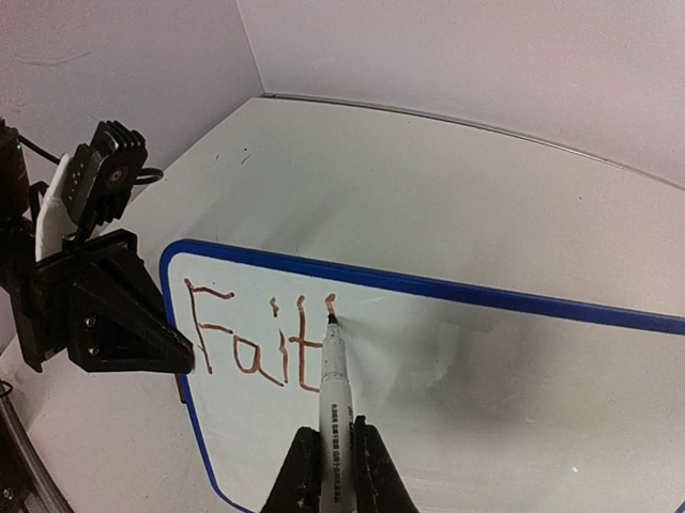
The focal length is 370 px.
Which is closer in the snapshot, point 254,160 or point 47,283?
point 47,283

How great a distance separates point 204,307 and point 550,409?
0.535ft

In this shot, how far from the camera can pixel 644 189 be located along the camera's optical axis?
0.377m

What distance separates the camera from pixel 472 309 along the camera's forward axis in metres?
0.124

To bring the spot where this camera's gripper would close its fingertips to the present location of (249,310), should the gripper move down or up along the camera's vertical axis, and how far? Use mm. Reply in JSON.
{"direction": "up", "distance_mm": 27}

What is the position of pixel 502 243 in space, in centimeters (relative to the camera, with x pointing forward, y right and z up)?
(37.2, 18.2, 1.5)

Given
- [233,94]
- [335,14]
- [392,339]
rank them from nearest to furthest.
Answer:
[392,339]
[335,14]
[233,94]

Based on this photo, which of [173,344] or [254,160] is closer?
[173,344]

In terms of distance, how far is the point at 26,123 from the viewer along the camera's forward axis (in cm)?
37.9

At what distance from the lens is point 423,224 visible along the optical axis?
411 mm

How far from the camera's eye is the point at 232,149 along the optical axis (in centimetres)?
59.9

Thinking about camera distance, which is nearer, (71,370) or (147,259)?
(71,370)

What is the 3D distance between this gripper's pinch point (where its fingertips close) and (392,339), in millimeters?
54

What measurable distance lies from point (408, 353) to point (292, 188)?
1.278ft

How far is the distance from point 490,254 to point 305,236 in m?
0.211

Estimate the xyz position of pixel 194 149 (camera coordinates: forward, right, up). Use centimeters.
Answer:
(63.3, -26.0, 20.1)

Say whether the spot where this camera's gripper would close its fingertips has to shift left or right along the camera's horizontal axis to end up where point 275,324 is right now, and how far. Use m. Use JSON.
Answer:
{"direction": "left", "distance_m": 0.028}

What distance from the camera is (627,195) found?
14.85 inches

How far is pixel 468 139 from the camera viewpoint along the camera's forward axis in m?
0.497

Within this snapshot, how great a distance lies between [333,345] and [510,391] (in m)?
0.072

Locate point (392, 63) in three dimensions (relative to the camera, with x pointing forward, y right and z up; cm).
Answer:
(55.6, 9.7, 32.5)

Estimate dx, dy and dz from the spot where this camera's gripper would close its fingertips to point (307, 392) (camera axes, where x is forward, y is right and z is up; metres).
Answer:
(0.071, -0.015, -0.012)

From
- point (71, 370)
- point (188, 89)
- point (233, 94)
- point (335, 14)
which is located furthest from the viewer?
point (233, 94)

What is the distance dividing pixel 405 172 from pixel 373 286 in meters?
0.367

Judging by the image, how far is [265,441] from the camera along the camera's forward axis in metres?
0.187

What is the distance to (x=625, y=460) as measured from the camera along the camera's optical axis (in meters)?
0.111
